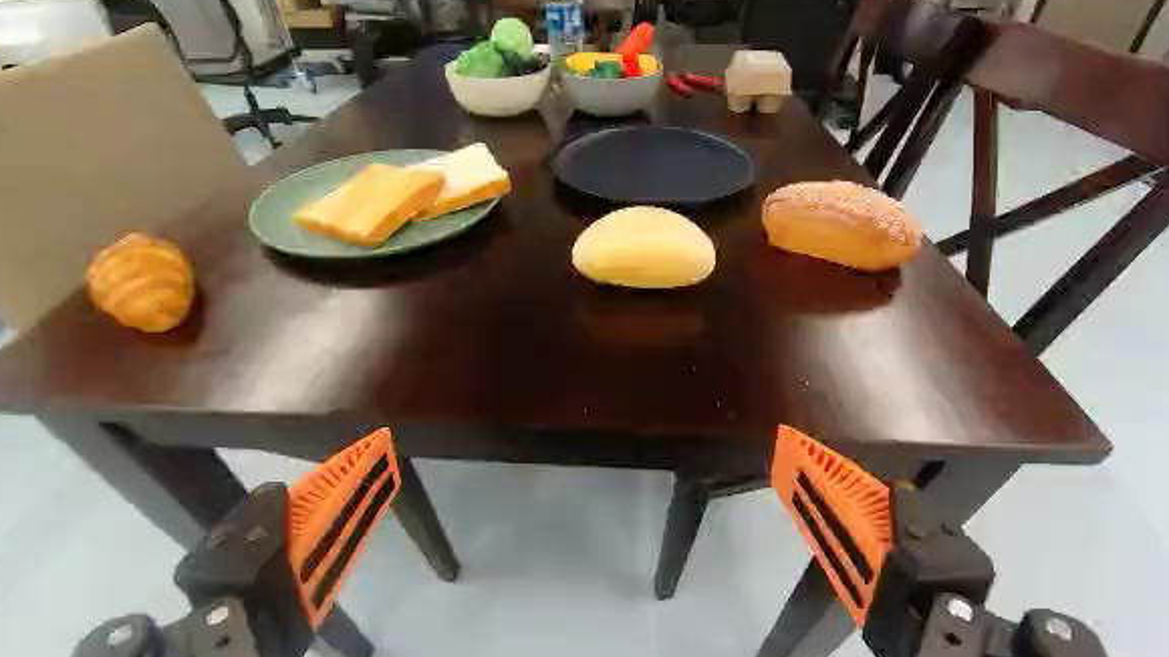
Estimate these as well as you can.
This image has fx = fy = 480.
Question: After rotating this photo by 180 degrees, is the bun to the right or left of the croissant?
Answer: Left.

Question: To set a block down between the sprinkled loaf and the bun in the image, which side of the bun should it go on, left or right?
Answer: Right.

Question: Listing them left to right as the camera sees them, which should I name first, the sprinkled loaf or the croissant?
Answer: The croissant.

